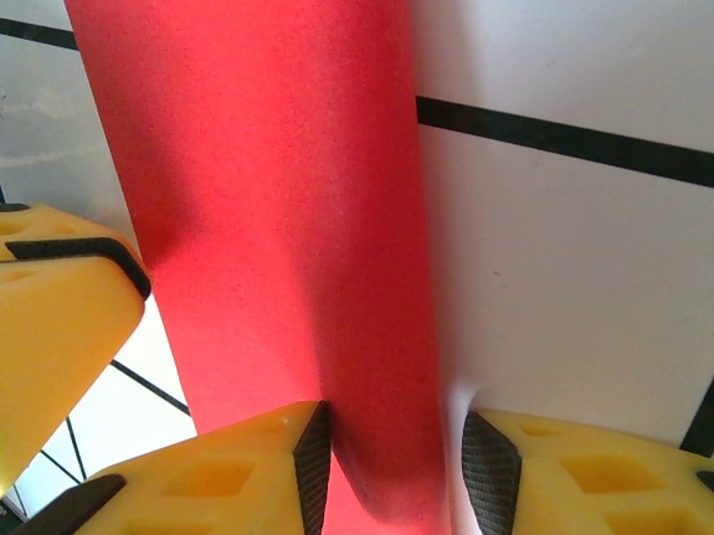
the red paper at (246, 60) horizontal side vs hand: left
camera range to the red paper at (246, 60): 3 in
